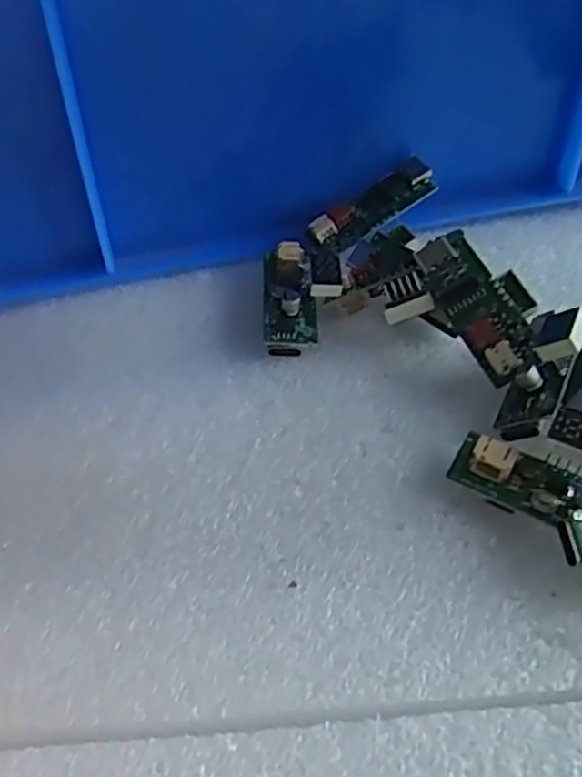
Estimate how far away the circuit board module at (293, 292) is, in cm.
18.9
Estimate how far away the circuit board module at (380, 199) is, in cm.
20.0
